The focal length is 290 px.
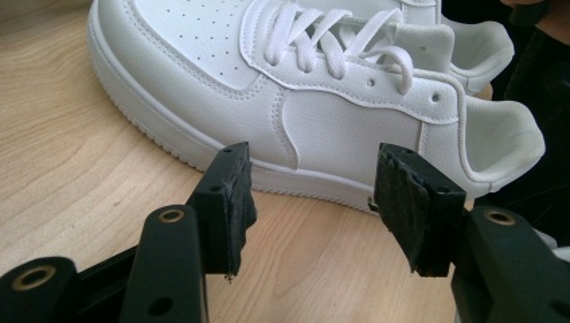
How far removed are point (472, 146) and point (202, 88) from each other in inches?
6.40

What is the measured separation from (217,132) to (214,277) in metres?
0.076

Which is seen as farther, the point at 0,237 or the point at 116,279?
the point at 0,237

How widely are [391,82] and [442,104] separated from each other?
0.095 feet

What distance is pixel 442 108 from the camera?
0.486 feet

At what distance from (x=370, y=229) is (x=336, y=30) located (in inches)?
5.47

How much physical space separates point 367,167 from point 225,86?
91 millimetres

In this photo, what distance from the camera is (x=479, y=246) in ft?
0.200

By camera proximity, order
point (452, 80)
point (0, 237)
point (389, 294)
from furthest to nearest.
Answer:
point (389, 294) > point (452, 80) > point (0, 237)

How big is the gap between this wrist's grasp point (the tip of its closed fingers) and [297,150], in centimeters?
5.0

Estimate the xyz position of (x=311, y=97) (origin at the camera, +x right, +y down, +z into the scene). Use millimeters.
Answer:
(13, -33, 149)

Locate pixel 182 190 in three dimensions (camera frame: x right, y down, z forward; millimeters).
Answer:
(-58, 16, 163)

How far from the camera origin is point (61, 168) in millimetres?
140

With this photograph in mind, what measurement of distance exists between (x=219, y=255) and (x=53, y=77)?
0.493 ft

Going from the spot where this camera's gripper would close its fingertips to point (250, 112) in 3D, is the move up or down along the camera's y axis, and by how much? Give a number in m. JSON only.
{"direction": "up", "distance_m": 0.027}

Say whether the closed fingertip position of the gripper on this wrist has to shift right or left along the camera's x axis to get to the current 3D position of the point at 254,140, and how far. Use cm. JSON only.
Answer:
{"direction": "left", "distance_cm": 2.6}

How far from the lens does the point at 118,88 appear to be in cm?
14.8

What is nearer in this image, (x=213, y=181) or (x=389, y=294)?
(x=213, y=181)

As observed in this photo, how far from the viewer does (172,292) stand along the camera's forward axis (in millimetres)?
50

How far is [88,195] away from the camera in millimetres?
141

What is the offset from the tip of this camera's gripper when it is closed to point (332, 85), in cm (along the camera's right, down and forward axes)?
(1.4, -4.0, 3.5)

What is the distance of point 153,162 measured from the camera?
0.533ft

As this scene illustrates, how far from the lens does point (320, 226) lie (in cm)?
19.6

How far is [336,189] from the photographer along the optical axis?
183 millimetres

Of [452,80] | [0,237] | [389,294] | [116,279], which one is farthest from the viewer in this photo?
[389,294]

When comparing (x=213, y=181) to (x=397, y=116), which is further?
(x=397, y=116)

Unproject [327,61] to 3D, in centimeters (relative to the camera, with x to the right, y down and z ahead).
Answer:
(2.1, -5.0, 14.5)
